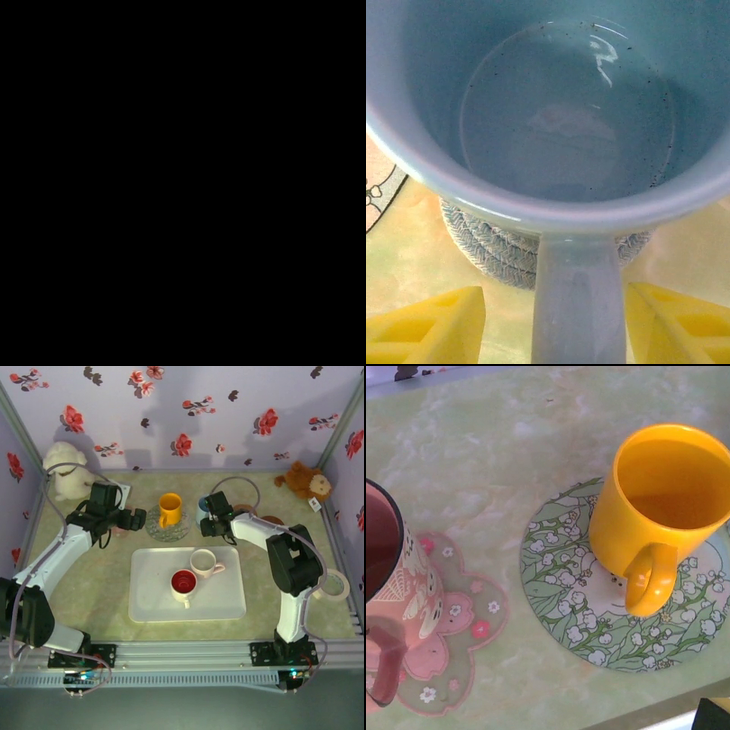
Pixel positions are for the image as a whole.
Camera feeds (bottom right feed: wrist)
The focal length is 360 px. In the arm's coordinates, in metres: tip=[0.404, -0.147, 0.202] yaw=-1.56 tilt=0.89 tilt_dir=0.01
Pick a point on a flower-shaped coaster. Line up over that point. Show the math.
Flower-shaped coaster: pixel (456, 627)
Where the gripper would land: (523, 712)
Error right in the image ≈ -0.054 m
Error up in the image ≈ 0.065 m
Image right, in the arm's axes = (cos(yaw), sin(yaw)) = (cos(-1.56), sin(-1.56)) = (0.011, -1.000)
Image up, in the arm's axes = (-sin(yaw), cos(yaw)) = (1.000, 0.011)
Move = error right * image right + error up * image up = -0.054 * (0.011, -1.000) + 0.065 * (1.000, 0.011) = (0.064, 0.055) m
New position = tip + move = (0.404, -0.147) + (0.064, 0.055) = (0.468, -0.092) m
Distance to move = sqrt(0.064^2 + 0.055^2) = 0.084 m
Lined up before the move (within 0.02 m)? 0.084 >= 0.02, so no
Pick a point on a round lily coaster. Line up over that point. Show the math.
Round lily coaster: pixel (590, 619)
Where the gripper would land: (523, 712)
Error right in the image ≈ 0.055 m
Error up in the image ≈ 0.072 m
Image right, in the arm's axes = (cos(yaw), sin(yaw)) = (cos(-1.56), sin(-1.56)) = (0.011, -1.000)
Image up, in the arm's axes = (-sin(yaw), cos(yaw)) = (1.000, 0.011)
Move = error right * image right + error up * image up = 0.055 * (0.011, -1.000) + 0.072 * (1.000, 0.011) = (0.073, -0.054) m
New position = tip + move = (0.404, -0.147) + (0.073, -0.054) = (0.477, -0.201) m
Distance to move = sqrt(0.073^2 + (-0.054)^2) = 0.091 m
Lined up before the move (within 0.02 m)? 0.091 >= 0.02, so no
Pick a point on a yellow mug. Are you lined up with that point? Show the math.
Yellow mug: pixel (672, 501)
Where the gripper would land: (523, 712)
Error right in the image ≈ 0.121 m
Error up in the image ≈ 0.163 m
Image right, in the arm's axes = (cos(yaw), sin(yaw)) = (cos(-1.56), sin(-1.56)) = (0.011, -1.000)
Image up, in the arm's axes = (-sin(yaw), cos(yaw)) = (1.000, 0.011)
Move = error right * image right + error up * image up = 0.121 * (0.011, -1.000) + 0.163 * (1.000, 0.011) = (0.164, -0.119) m
New position = tip + move = (0.404, -0.147) + (0.164, -0.119) = (0.568, -0.266) m
Distance to move = sqrt(0.164^2 + (-0.119)^2) = 0.203 m
Lined up (within 0.02 m)? 0.203 >= 0.02, so no
